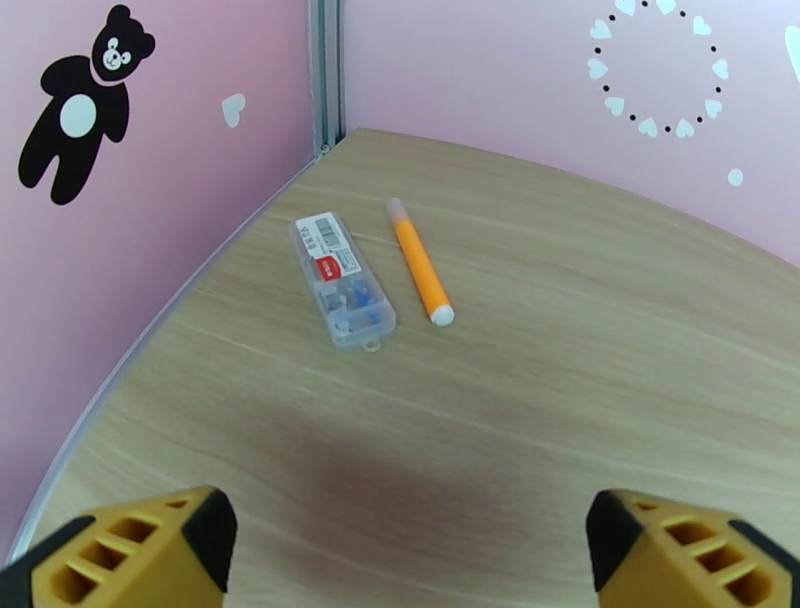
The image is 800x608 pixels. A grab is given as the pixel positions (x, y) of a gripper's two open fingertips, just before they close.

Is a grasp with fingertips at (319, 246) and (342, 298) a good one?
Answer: No

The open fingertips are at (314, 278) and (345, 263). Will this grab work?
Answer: No

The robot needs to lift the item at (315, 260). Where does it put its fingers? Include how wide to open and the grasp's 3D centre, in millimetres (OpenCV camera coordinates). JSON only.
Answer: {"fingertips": [[292, 292], [376, 267]], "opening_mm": 62, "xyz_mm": [-47, -22, 288]}

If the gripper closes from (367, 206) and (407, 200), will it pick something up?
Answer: No

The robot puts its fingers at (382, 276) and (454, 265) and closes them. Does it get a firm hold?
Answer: Yes

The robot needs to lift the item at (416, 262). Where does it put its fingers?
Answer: [[388, 259], [435, 251]]

